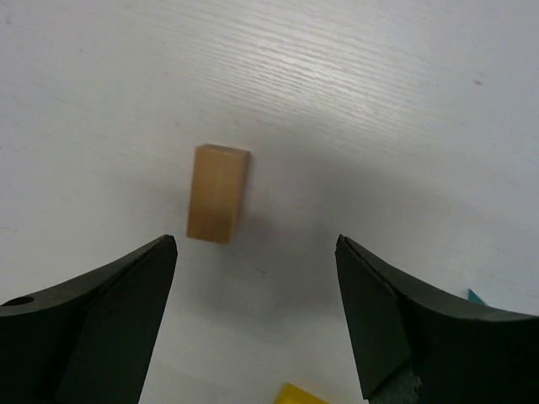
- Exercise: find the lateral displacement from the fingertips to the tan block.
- Looks like 0.7 in to the left.
